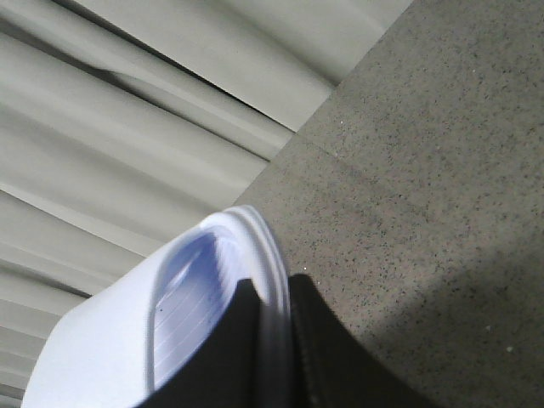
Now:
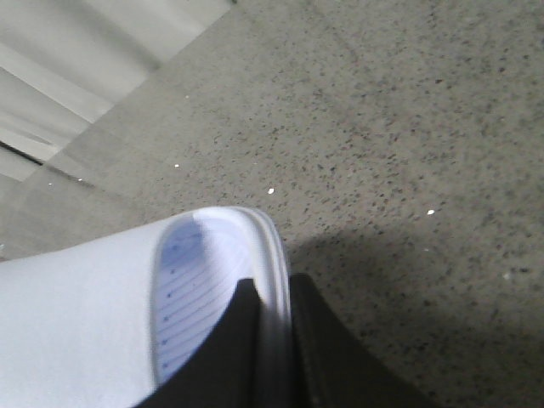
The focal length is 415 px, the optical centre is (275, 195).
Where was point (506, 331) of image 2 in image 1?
[455, 323]
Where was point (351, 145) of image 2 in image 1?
[362, 242]
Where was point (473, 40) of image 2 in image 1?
[414, 168]
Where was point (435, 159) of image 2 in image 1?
[408, 240]
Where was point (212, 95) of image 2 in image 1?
hidden
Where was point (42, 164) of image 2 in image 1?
hidden
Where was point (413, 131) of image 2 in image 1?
[394, 226]
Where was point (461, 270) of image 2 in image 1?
[430, 298]
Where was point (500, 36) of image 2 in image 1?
[427, 165]
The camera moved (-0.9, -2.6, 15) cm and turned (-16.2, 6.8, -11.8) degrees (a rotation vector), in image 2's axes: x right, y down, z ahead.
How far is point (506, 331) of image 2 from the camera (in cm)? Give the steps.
In image 1: (455, 323)
Lens distortion: small
With the camera's turn undone = (455, 323) rotated by (16.2, -6.8, 11.8) degrees = (376, 226)
Parallax in x = 376 - 506 = -130 px
Pixels from centre = 376 - 275 = 101 px
Depth = (focal length * move right - pixels from centre * move ahead) / parallax = (415 * (-0.9) - 101 * 15) / (-130) = (-373.5 - 1515) / (-130) = -1888.5 / (-130) = 14.5 cm
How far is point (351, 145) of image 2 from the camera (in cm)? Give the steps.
In image 1: (362, 242)
Lens distortion: small
With the camera's turn undone = (362, 242) rotated by (16.2, -6.8, 11.8) degrees = (313, 136)
Parallax in x = 313 - 351 = -38 px
Pixels from centre = 313 - 275 = 38 px
Depth = (focal length * move right - pixels from centre * move ahead) / parallax = (415 * (-0.9) - 38 * 15) / (-38) = (-373.5 - 570) / (-38) = -943.5 / (-38) = 24.8 cm
